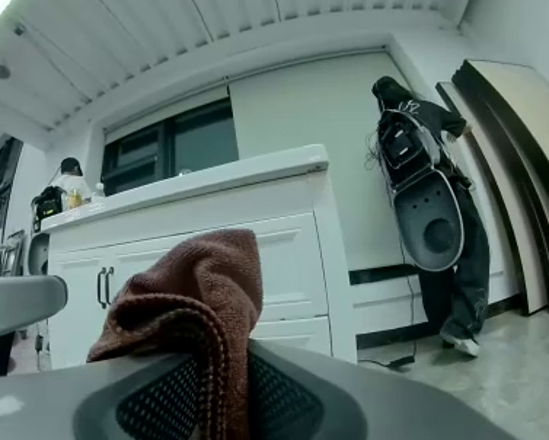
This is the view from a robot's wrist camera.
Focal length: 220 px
Prompt: depth from camera for the spot at 72,70
Response: Roughly 1.63 m from the viewpoint.

Prompt: how much further back is the spot at 233,93 compared to the spot at 293,193
Response: Depth difference is 1.58 m.

Prompt: What's the extra depth of the spot at 259,142 beyond the spot at 109,222?
Response: The spot at 259,142 is 1.38 m farther back.

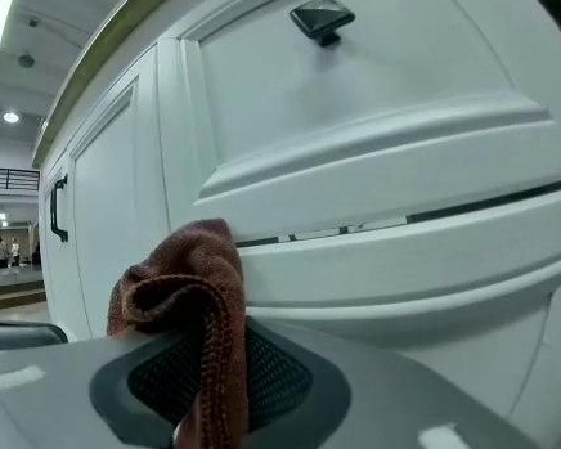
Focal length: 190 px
Prompt: depth from camera for the spot at 232,129
Response: Roughly 0.12 m from the viewpoint.

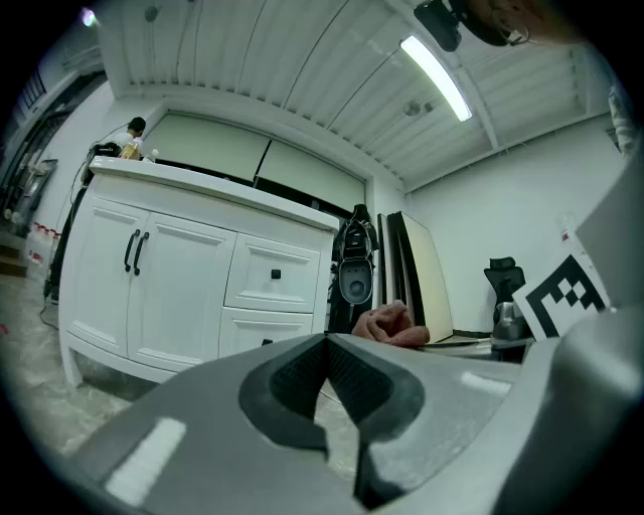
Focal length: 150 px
Prompt: depth from camera for the spot at 293,289
Response: Roughly 0.50 m from the viewpoint.

